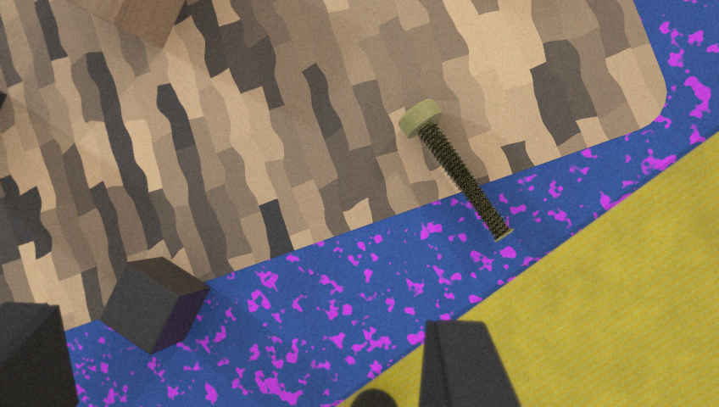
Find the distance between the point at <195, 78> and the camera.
Its depth is about 0.226 m.
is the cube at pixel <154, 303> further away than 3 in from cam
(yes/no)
Yes.
